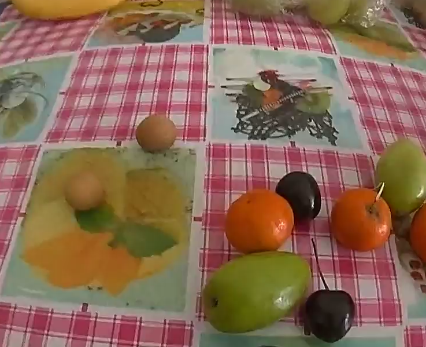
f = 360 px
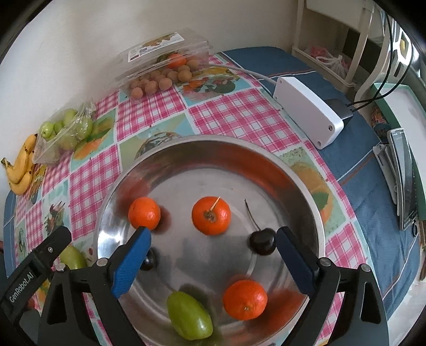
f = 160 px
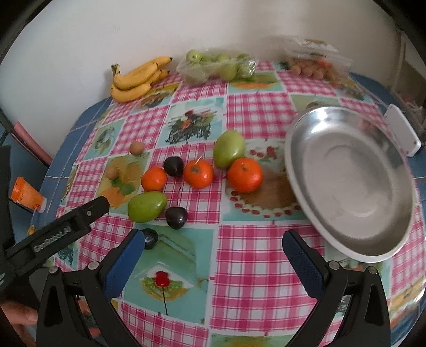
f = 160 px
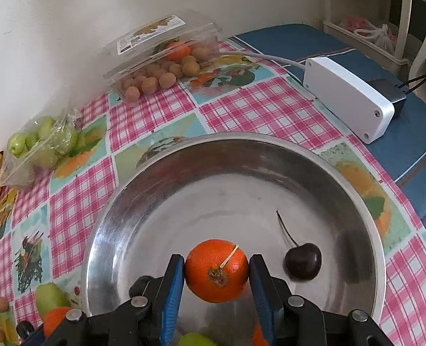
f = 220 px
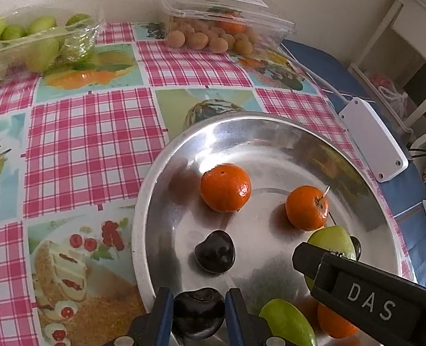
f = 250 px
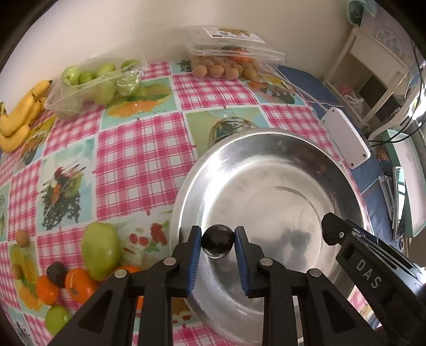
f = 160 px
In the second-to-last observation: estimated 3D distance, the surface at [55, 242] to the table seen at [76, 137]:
9 centimetres
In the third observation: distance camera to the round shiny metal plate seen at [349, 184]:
16 centimetres
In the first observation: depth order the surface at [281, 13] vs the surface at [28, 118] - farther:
The surface at [281, 13]
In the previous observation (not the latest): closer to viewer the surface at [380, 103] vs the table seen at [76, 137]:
The table seen at [76, 137]
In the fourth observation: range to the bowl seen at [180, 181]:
20 centimetres
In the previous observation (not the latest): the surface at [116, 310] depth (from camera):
13 centimetres
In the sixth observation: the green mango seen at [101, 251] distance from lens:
10 centimetres
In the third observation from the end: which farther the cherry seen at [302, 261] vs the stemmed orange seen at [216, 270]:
The cherry
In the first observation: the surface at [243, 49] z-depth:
32 centimetres
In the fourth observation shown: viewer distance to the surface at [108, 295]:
15 centimetres
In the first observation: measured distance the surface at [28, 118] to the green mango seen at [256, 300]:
24 centimetres
